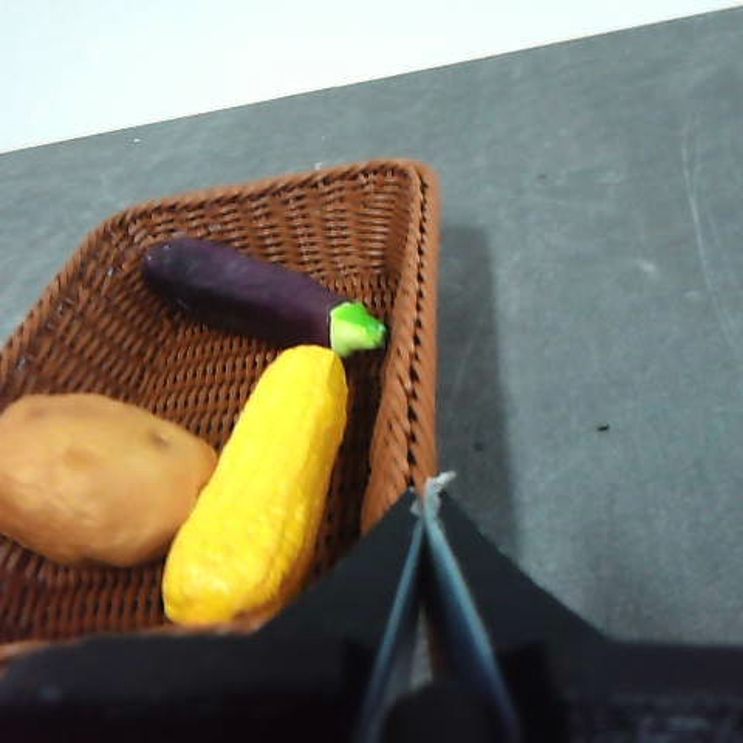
nearer to lens (the dark purple eggplant / the yellow vegetable)	the yellow vegetable
estimated width of the dark purple eggplant	4 cm
the tan potato range from camera	23 cm
